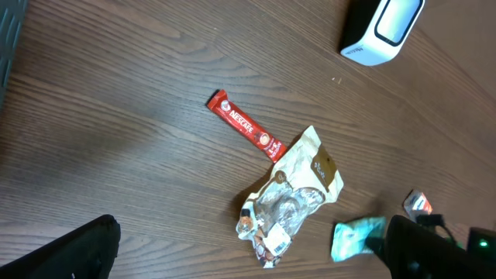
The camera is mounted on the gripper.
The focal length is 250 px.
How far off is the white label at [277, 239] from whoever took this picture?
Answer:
0.417 metres.
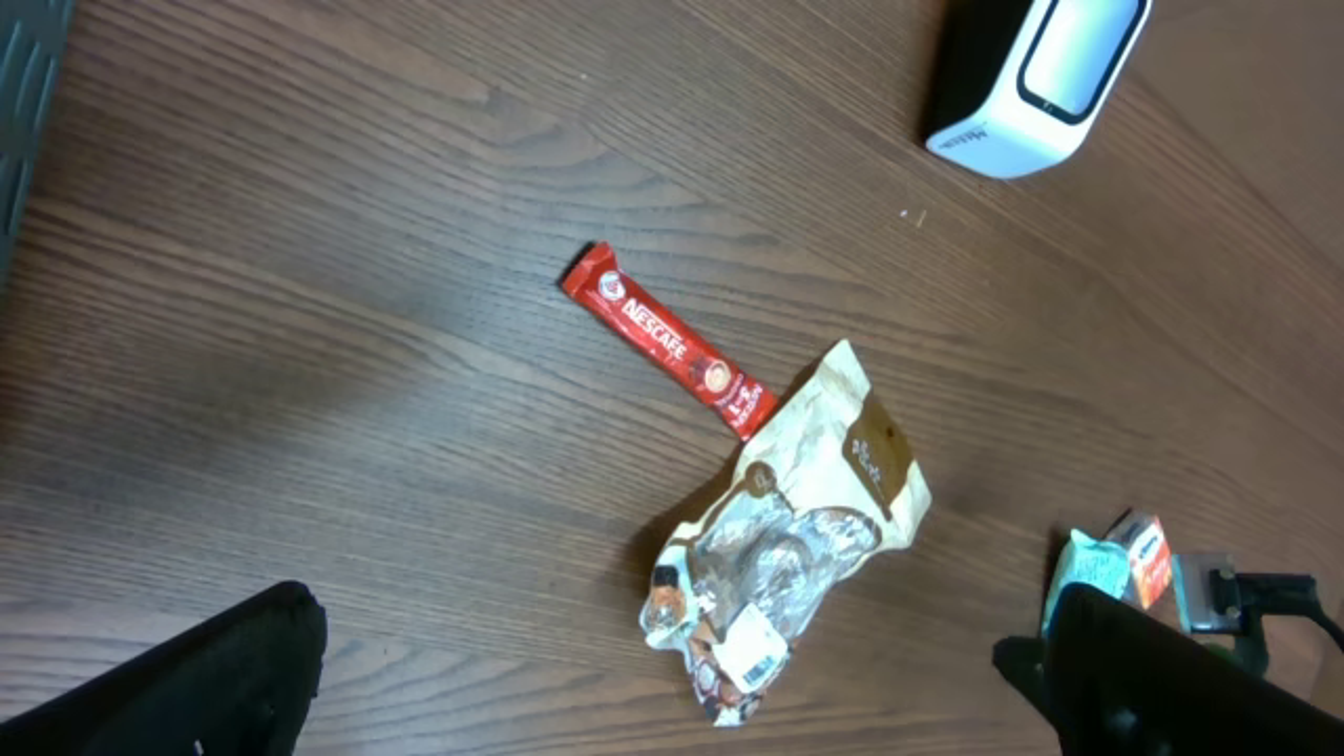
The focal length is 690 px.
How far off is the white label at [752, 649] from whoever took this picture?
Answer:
0.418 metres.
